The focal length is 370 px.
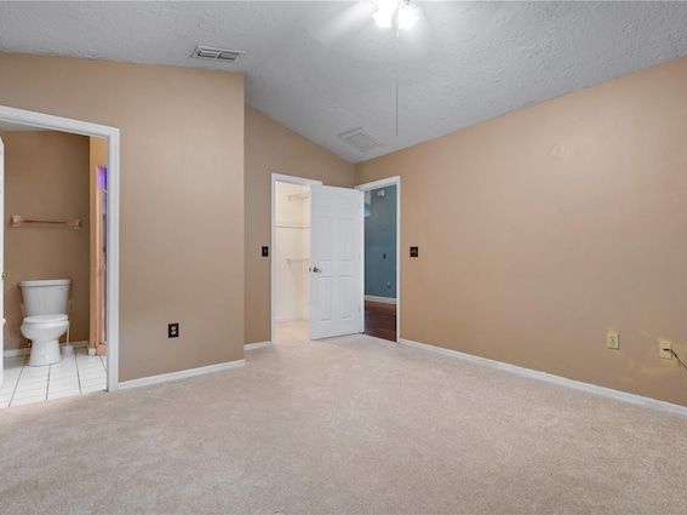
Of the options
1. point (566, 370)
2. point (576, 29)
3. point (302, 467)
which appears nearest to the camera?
point (302, 467)

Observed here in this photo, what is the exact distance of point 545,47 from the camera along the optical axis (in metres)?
2.59

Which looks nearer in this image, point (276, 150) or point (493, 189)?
point (493, 189)

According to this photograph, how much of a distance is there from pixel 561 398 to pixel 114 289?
137 inches

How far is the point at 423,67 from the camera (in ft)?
9.91

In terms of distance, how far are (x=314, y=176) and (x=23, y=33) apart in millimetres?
2960

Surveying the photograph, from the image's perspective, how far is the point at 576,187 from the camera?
2.96 m

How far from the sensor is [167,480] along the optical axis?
175 centimetres

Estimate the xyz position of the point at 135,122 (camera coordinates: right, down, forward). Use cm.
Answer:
(-164, -106, 297)

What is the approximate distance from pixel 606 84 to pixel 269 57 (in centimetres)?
267

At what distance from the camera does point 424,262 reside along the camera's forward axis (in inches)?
168

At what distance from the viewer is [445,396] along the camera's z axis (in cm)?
277

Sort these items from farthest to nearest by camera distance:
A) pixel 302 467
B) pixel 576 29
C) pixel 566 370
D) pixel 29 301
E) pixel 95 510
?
1. pixel 29 301
2. pixel 566 370
3. pixel 576 29
4. pixel 302 467
5. pixel 95 510

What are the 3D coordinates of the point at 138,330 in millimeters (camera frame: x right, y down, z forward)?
(-1620, 575, 2986)

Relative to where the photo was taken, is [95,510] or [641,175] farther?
[641,175]

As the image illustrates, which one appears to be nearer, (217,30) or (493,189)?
(217,30)

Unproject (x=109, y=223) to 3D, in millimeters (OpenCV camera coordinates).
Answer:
(-1788, -260, 2889)

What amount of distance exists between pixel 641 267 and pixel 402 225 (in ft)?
7.92

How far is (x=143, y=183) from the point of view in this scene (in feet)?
9.85

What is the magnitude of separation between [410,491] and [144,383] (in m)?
2.31

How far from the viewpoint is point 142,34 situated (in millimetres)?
2606

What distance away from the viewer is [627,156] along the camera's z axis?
8.85 ft

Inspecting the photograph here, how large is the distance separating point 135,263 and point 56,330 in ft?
4.65
